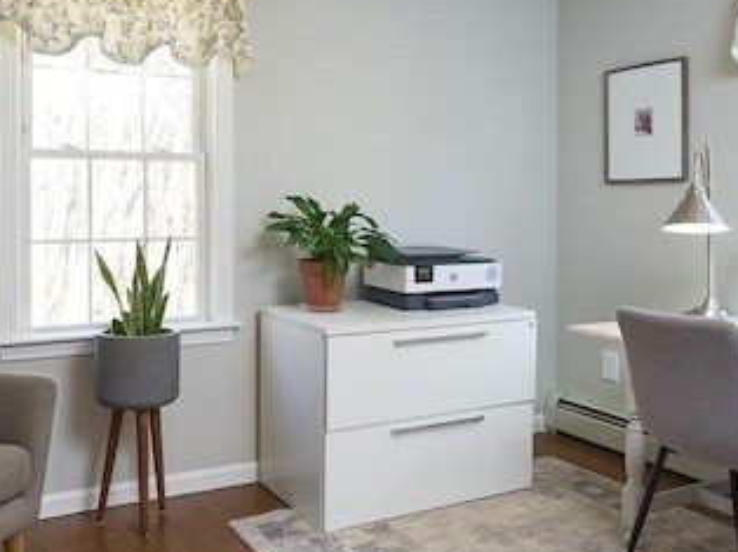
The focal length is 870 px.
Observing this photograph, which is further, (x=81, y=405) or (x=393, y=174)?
(x=393, y=174)

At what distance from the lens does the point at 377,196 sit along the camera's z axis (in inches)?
149

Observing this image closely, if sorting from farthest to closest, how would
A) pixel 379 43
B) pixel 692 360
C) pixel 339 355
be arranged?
pixel 379 43
pixel 339 355
pixel 692 360

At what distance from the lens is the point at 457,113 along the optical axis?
4.01 meters

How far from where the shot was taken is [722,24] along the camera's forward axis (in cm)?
346

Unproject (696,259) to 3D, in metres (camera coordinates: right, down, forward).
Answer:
(1.35, -0.07, 3.57)

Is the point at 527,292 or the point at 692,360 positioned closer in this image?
the point at 692,360

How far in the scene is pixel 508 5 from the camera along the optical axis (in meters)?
4.14

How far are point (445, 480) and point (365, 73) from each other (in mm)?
1735

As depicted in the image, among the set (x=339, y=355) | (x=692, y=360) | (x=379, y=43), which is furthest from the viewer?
(x=379, y=43)

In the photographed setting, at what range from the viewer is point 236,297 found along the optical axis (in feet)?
11.4

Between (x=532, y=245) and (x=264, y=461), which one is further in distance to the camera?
(x=532, y=245)

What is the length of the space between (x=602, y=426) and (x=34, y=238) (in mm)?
2621

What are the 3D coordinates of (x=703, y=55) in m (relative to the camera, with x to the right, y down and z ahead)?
(1.36, -0.89, 3.54)

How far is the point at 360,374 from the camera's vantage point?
306 centimetres

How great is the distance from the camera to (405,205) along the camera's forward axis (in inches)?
153

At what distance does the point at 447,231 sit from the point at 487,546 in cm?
158

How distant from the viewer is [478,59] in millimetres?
4066

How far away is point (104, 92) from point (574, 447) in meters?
2.61

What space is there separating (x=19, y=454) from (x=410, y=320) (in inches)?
56.7

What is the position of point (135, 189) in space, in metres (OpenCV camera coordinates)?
(-0.89, -0.33, 3.33)

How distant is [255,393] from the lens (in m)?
3.53

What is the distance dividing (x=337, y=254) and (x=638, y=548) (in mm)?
1497
